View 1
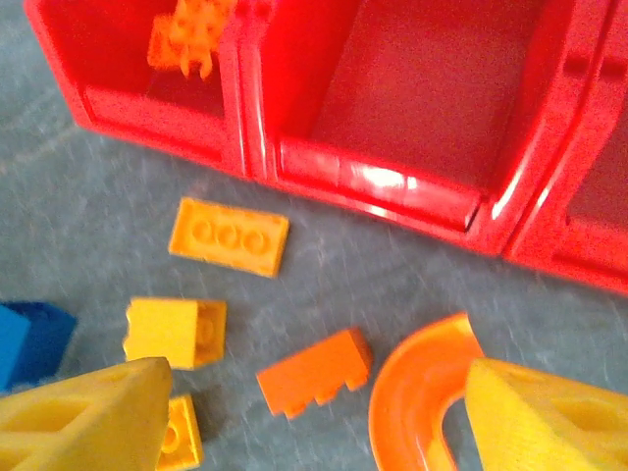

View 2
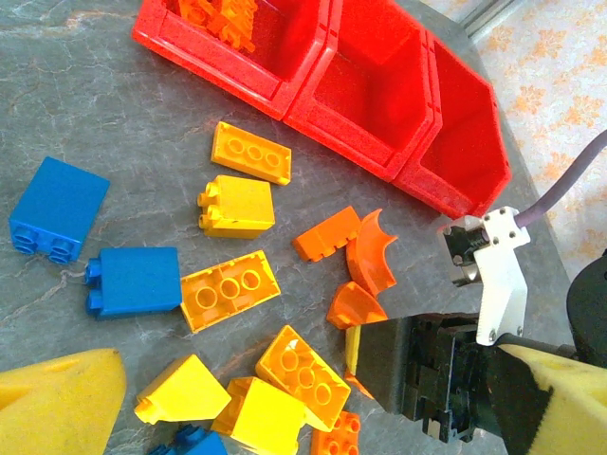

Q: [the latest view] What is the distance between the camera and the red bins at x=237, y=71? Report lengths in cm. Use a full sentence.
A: Along the camera's viewing axis, the red bins at x=237, y=71 is 27.6 centimeters out.
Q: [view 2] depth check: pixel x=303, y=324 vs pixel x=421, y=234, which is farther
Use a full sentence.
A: Of pixel x=303, y=324 and pixel x=421, y=234, the more distant from the viewpoint is pixel x=421, y=234.
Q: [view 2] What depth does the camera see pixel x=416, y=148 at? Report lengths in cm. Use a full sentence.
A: Measured from the camera, pixel x=416, y=148 is 33.8 centimeters away.
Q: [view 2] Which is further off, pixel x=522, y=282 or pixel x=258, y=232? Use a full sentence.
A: Between pixel x=522, y=282 and pixel x=258, y=232, the one lying at greater depth is pixel x=258, y=232.
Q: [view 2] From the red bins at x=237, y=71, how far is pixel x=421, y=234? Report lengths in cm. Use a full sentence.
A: Measured in 3D, the distance from the red bins at x=237, y=71 to pixel x=421, y=234 is 24.5 centimeters.
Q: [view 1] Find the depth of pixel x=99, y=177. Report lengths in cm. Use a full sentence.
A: Pixel x=99, y=177 appears at a camera distance of 25.3 centimeters.
